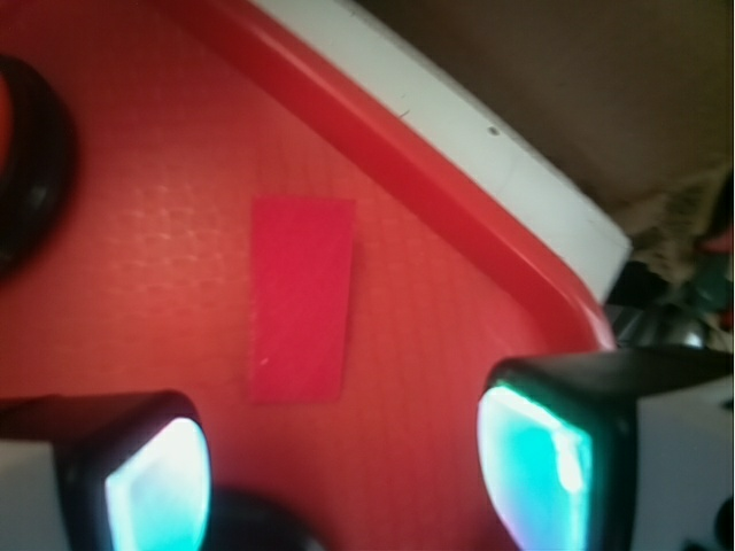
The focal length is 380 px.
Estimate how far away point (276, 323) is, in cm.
12.1
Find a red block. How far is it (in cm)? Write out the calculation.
Position in the image: (301, 299)
Endpoints: (300, 401), (303, 197)
Span in pixels = √((303 - 300)² + (401 - 197)²) = 204 px
True span ≈ 6.6 cm
Distance from the camera = focal length × true span / span in pixels = 380 × 6.6 / 204 = 12.3 cm
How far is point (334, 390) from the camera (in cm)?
12.4
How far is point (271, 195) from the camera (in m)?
0.130
